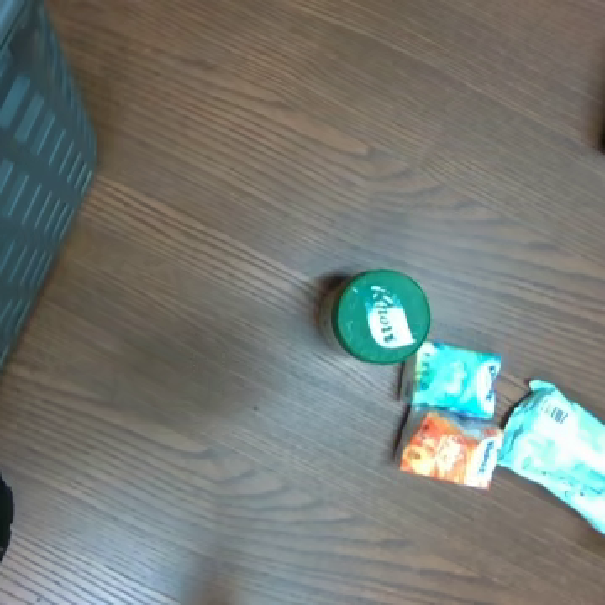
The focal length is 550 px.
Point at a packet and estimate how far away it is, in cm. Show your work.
Position in the image: (563, 451)
Endpoints: (551, 491), (599, 420)
Span in the image = √((599 − 551)² + (491 − 420)²) = 86 px
Physical span ≈ 7.1 cm
Depth = focal length × physical span / span in the image = 550 × 7.1 / 86 = 45.4 cm
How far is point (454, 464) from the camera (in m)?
0.423
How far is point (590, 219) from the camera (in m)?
0.477
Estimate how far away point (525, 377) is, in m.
0.467
